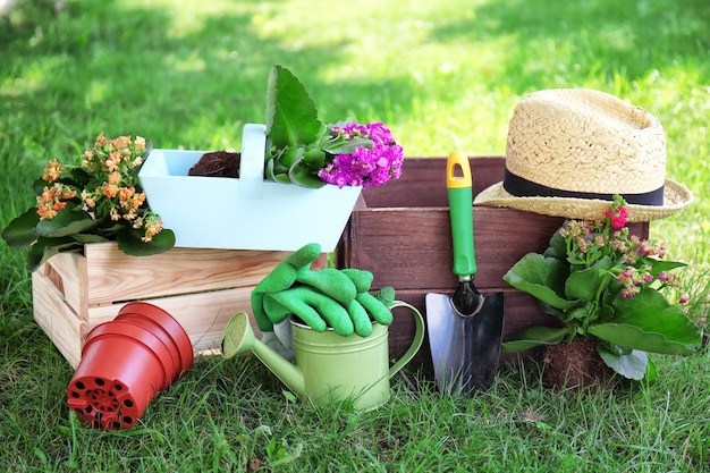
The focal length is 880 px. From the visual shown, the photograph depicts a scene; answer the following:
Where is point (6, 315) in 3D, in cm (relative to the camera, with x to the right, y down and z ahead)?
(-99, 23, 251)

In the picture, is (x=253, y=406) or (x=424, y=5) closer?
(x=253, y=406)

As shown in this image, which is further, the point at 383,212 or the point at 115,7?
the point at 115,7

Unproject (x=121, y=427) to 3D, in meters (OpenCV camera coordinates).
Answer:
(-0.50, 0.41, 1.90)

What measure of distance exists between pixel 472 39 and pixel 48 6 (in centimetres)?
275

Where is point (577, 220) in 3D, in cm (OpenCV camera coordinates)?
(54, -4, 215)

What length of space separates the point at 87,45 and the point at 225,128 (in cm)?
175

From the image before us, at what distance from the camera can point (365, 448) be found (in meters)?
1.89

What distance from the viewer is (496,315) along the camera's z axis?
220 centimetres

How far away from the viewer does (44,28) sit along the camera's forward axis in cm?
528

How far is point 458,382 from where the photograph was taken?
215 cm

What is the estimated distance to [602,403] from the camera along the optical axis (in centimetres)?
207

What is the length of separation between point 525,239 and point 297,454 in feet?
2.65

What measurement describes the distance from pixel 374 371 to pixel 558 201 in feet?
1.95

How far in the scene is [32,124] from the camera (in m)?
3.76

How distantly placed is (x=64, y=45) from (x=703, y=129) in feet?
11.5

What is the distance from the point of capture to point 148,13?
6.15 meters

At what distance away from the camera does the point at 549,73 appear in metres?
4.51

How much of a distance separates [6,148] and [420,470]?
2274mm

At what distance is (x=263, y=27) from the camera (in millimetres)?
6227

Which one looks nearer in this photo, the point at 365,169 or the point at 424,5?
the point at 365,169
